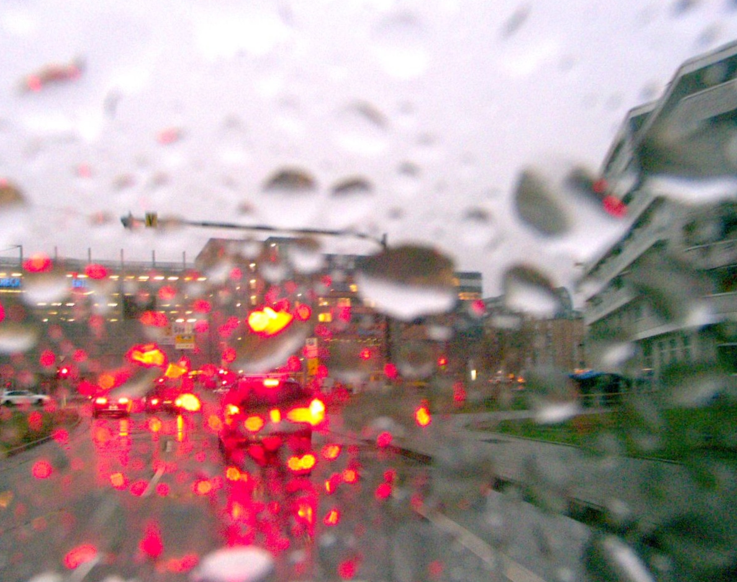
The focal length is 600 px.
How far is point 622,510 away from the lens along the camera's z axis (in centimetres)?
654

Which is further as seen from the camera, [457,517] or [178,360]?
[178,360]

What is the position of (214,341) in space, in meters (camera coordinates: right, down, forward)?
(-13.83, 4.48, 52.12)

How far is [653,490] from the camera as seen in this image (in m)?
7.45

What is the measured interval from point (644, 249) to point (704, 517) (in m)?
42.4

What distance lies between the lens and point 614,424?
53.2 feet

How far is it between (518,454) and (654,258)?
38.6 m

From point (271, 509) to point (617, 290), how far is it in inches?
2058

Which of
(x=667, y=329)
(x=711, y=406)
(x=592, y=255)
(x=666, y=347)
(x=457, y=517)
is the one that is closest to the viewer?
(x=457, y=517)

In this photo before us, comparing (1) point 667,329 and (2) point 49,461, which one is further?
(1) point 667,329

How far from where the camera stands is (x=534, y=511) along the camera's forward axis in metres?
7.05

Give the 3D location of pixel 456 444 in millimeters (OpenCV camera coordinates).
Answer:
(1891, 3406, 13322)

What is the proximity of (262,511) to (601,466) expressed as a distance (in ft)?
20.1

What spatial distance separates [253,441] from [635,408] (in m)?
14.3

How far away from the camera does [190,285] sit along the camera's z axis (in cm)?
5182

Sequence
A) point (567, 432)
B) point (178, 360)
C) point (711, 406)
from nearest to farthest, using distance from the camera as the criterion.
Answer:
point (567, 432) → point (711, 406) → point (178, 360)

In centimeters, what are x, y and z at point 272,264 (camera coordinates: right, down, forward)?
(-500, -124, 3064)

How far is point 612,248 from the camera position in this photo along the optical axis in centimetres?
5765

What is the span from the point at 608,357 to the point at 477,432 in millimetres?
55463

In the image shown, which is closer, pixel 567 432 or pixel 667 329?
pixel 567 432

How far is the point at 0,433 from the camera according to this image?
1890 centimetres

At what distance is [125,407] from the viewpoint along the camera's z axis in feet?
104

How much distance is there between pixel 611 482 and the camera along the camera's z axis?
8.13 metres
